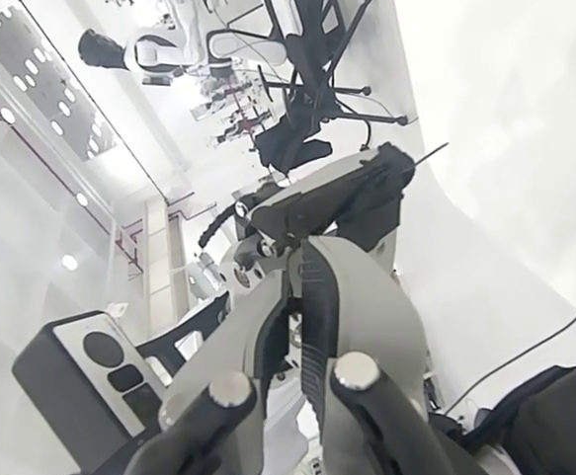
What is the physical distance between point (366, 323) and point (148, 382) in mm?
127

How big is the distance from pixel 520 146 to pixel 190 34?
257.9 centimetres

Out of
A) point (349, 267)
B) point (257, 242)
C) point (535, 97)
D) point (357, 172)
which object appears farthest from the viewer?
point (535, 97)

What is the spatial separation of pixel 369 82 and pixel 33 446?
178.73 inches

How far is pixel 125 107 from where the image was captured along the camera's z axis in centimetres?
566.6

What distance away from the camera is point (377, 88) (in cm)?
268.2

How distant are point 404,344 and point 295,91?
8.606 ft

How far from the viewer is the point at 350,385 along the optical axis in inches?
3.12

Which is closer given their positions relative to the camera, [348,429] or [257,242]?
[348,429]

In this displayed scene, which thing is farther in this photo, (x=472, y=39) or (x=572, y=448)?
(x=572, y=448)

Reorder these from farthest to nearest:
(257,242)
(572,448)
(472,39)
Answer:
1. (572,448)
2. (472,39)
3. (257,242)

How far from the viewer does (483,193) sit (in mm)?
386

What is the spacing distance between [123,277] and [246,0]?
165.80 inches

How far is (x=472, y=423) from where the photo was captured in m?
1.078

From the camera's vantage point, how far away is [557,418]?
30.25 inches

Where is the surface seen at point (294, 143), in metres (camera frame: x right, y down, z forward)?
(0.042, -0.529, 2.600)

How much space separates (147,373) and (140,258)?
6297 mm

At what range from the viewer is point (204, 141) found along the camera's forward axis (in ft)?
19.305

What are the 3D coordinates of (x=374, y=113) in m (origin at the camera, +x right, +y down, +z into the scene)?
(0.560, -0.782, 2.872)

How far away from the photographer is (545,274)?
340 mm

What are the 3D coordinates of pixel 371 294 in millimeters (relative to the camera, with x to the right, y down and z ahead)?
(19, 14, 101)

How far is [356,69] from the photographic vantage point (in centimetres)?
292.5

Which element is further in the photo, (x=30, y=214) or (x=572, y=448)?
(x=30, y=214)
